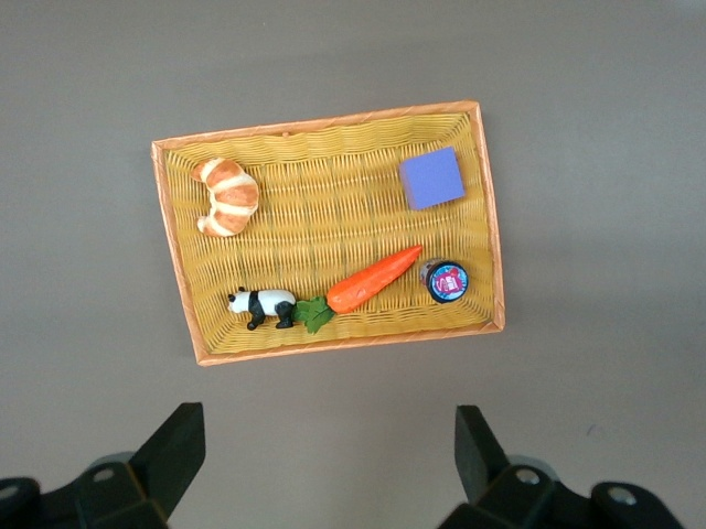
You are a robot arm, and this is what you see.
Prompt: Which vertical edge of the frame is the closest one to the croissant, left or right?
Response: left

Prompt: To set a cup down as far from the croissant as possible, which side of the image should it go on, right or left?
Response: right

